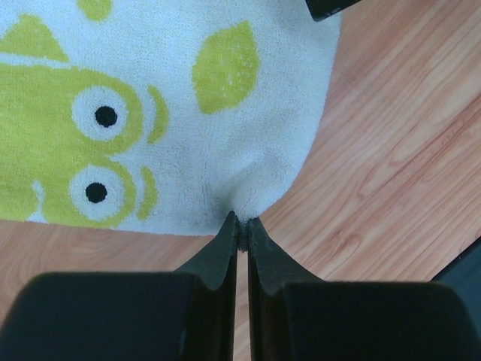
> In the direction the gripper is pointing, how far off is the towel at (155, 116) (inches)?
1.1 inches
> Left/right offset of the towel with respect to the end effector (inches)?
1.6 inches left
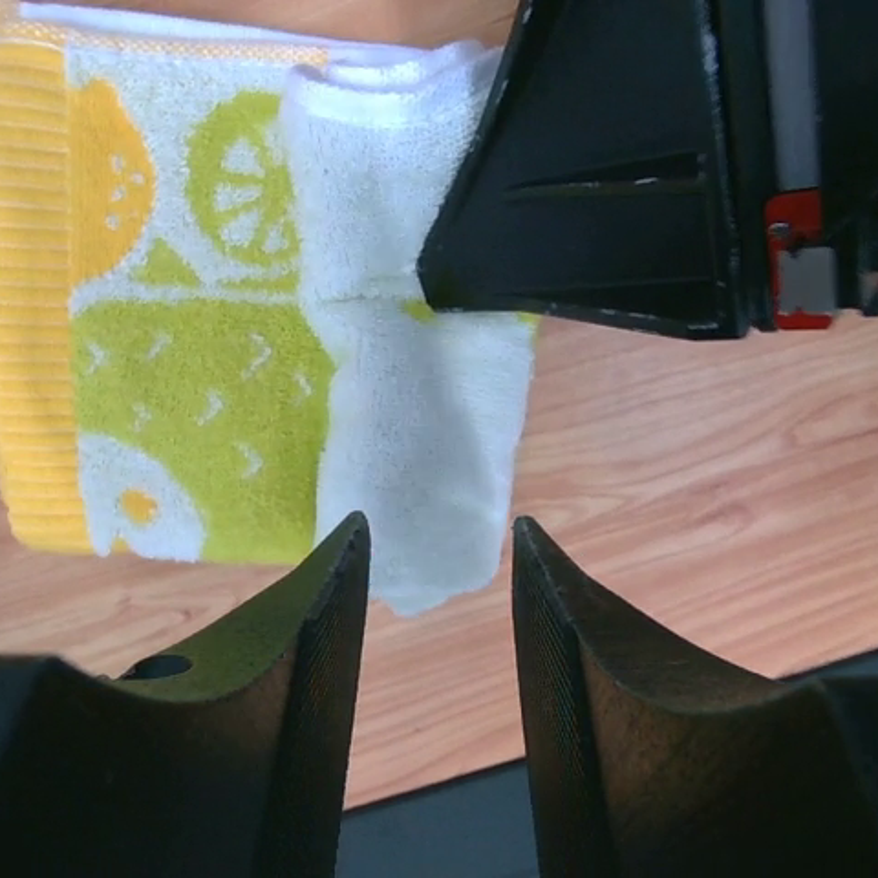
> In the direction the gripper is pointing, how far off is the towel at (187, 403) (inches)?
1.6 inches
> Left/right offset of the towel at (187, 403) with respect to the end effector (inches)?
2.5 inches left
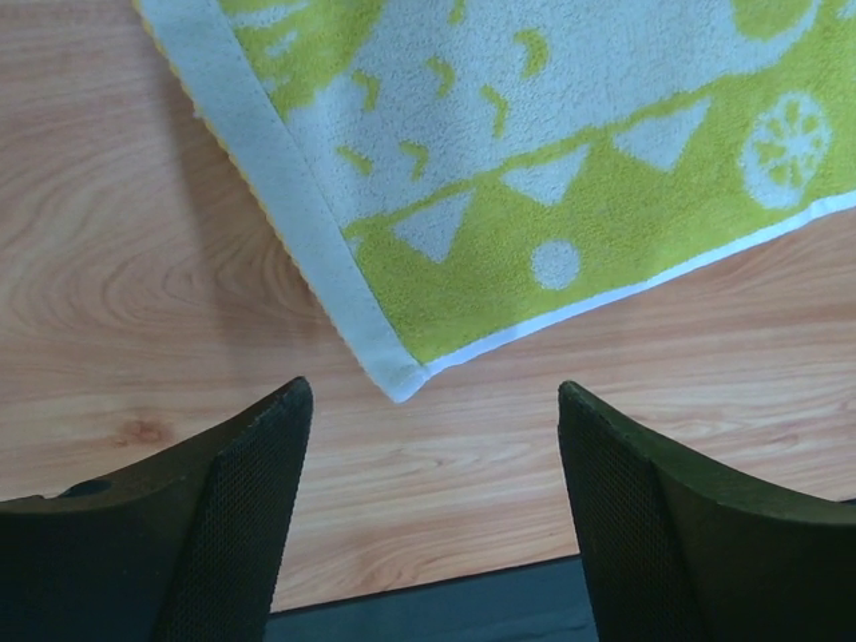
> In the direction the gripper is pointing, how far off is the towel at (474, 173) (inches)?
1.5 inches
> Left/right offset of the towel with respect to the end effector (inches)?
0.4 inches right
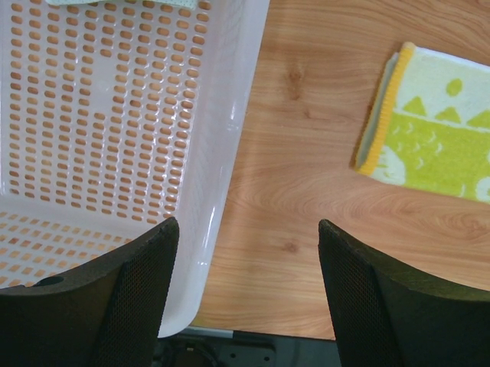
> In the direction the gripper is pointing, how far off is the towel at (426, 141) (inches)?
5.4 inches
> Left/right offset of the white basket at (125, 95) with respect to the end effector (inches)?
4.5 inches left
